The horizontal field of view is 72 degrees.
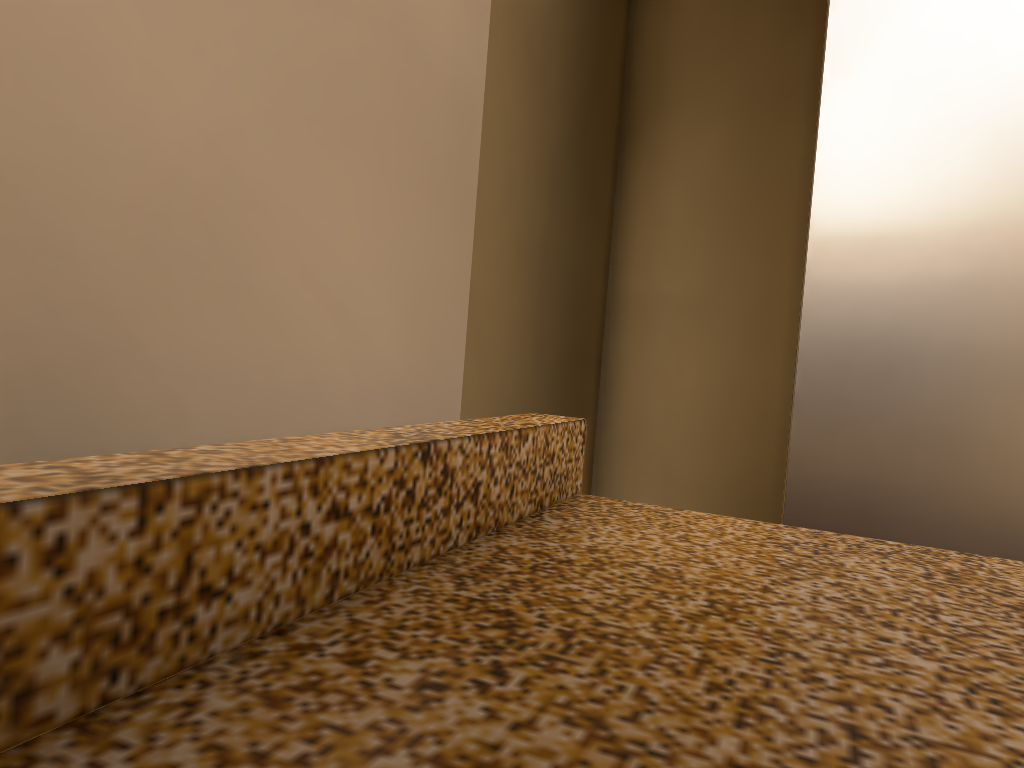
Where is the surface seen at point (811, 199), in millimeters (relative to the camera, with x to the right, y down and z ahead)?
(227, -140, 530)

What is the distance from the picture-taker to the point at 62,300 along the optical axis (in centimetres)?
25.0

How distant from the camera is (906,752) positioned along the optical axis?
0.537ft

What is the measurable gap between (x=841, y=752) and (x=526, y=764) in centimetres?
7.4

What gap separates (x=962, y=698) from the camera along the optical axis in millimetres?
195

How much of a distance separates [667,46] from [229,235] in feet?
3.49

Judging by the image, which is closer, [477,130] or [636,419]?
[477,130]

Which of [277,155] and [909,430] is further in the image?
[909,430]

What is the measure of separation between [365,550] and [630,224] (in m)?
1.04

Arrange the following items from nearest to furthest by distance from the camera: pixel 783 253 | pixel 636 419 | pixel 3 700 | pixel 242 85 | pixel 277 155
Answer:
1. pixel 3 700
2. pixel 242 85
3. pixel 277 155
4. pixel 783 253
5. pixel 636 419

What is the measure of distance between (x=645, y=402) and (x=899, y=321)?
685 millimetres

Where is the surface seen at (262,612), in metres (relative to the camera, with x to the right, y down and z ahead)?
(-0.071, 0.065, 0.198)

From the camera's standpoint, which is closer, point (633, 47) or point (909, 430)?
point (909, 430)

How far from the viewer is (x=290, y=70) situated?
13.47 inches

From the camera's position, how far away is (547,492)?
406 millimetres

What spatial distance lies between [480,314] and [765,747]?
64.1 cm

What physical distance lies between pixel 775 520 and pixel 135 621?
1078 millimetres

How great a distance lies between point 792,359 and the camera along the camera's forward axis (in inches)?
43.01

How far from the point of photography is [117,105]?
0.861 ft

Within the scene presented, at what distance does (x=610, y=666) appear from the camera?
198 mm

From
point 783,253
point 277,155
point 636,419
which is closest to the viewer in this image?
point 277,155

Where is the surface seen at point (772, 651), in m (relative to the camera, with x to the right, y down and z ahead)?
(0.081, 0.083, 0.219)

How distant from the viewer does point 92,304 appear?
260 mm
